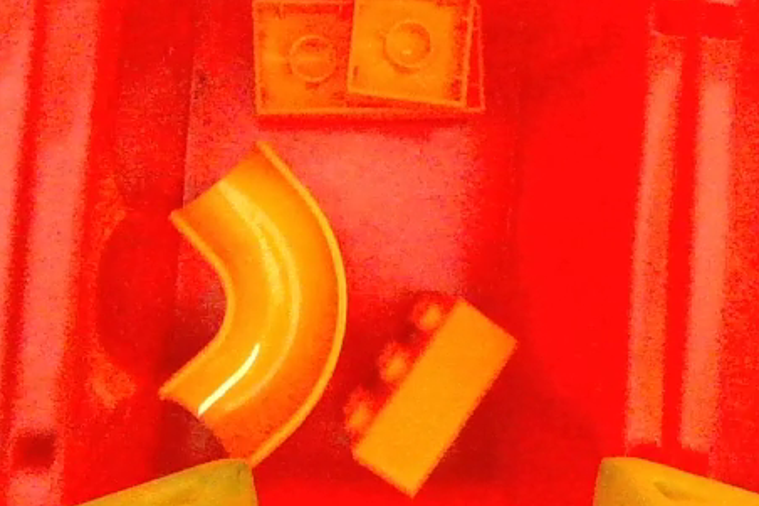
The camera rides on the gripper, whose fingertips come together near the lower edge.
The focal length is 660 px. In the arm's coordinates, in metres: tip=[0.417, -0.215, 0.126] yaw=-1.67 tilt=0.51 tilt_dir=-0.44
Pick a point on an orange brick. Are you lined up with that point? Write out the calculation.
Orange brick: pixel (430, 392)
Where the gripper would land: (367, 392)
Offset right in the image: about 0.015 m
Offset up in the image: about 0.000 m
Image right, in the arm's axes = (cos(yaw), sin(yaw)) = (cos(-1.67), sin(-1.67)) = (-0.099, -0.995)
Image up, in the arm's axes = (-sin(yaw), cos(yaw)) = (0.995, -0.099)
Move = offset right * image right + offset up * image up = 0.015 * (-0.099, -0.995) + 0.000 * (0.995, -0.099) = (-0.001, -0.015) m
Target = tip + move = (0.417, -0.215) + (-0.001, -0.015) = (0.416, -0.230) m
Length of the move = sqrt((-0.001)^2 + (-0.015)^2) = 0.015 m
Lined up (within 0.02 m)? 0.015 < 0.02, so yes
